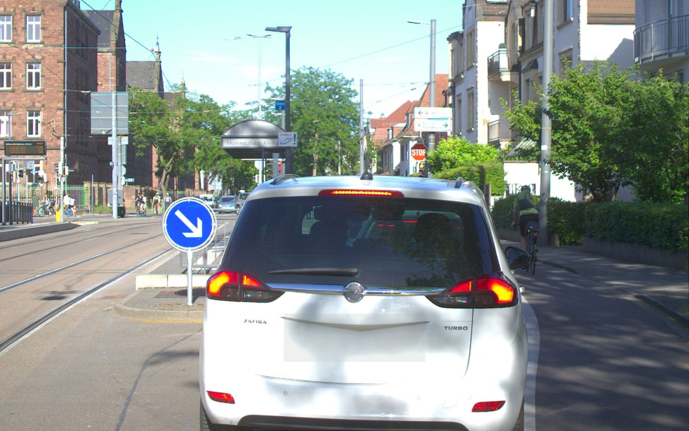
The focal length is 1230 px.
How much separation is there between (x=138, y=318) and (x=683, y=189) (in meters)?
17.8

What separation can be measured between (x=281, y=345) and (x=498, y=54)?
61.8 metres

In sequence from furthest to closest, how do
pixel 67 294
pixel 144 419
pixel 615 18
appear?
1. pixel 615 18
2. pixel 67 294
3. pixel 144 419

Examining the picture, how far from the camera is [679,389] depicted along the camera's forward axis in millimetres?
10214

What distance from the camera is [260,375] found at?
635cm

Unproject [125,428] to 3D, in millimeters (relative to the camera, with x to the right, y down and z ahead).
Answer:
(-1428, 1420, 8104)

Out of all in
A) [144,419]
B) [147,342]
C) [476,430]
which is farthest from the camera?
[147,342]

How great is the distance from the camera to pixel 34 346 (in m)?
12.4

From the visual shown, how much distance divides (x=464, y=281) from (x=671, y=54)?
31845 mm

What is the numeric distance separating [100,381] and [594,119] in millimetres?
26057

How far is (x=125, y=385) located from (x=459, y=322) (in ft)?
14.4

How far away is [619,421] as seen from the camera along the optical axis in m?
8.70

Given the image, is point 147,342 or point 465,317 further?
point 147,342

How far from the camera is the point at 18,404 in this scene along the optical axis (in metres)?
8.96

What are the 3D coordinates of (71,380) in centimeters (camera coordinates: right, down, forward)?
(-223, 139, 1011)

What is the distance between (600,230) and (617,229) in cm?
149

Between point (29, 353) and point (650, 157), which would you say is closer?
point (29, 353)

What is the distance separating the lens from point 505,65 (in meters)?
65.6

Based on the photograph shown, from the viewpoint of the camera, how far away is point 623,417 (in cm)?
887

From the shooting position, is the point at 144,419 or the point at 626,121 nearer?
the point at 144,419

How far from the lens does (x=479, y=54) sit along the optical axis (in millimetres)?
70351

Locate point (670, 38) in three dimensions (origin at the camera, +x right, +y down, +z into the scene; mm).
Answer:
(10303, -5362, 38582)

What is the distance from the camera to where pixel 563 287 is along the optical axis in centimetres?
2101
